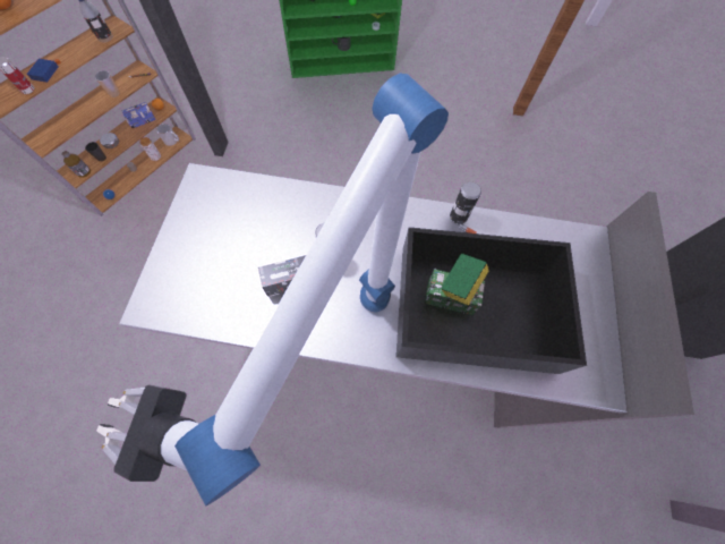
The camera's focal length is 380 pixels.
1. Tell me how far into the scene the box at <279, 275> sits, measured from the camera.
0.94 metres.
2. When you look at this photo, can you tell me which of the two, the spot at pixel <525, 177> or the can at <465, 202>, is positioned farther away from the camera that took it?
The spot at pixel <525, 177>.
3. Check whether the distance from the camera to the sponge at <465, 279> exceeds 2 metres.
No.
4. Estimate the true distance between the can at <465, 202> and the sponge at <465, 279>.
0.23 metres.
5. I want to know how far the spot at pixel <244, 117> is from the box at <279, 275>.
1.91 metres.
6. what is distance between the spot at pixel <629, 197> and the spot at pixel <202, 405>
2.62 metres.
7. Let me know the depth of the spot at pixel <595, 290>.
1.02 metres.
